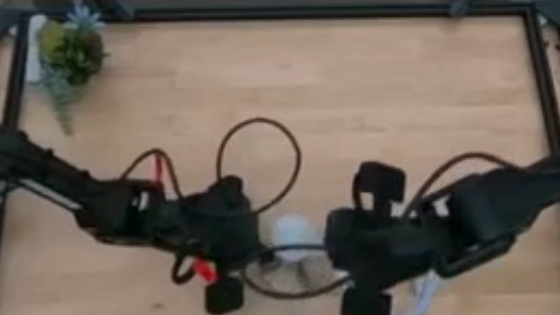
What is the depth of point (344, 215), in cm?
76.1
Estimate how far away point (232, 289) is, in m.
0.90
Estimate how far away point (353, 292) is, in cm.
78.0
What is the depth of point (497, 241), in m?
0.66
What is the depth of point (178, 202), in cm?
81.6
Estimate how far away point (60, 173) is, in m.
0.77
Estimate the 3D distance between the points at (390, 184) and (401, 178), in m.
0.02
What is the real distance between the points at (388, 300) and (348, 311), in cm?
5.2
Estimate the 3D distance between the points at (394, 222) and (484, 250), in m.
0.12
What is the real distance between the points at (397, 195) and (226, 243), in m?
0.23
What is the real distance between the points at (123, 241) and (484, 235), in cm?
42.6
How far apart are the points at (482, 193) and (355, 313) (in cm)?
21.0
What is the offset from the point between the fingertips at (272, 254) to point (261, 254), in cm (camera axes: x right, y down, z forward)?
-1.5, -0.5, -2.5
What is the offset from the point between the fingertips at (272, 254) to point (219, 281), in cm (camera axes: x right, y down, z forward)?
-6.9, 1.6, -9.3
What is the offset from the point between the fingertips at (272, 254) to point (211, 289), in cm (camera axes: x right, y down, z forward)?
-8.1, 3.0, -8.3
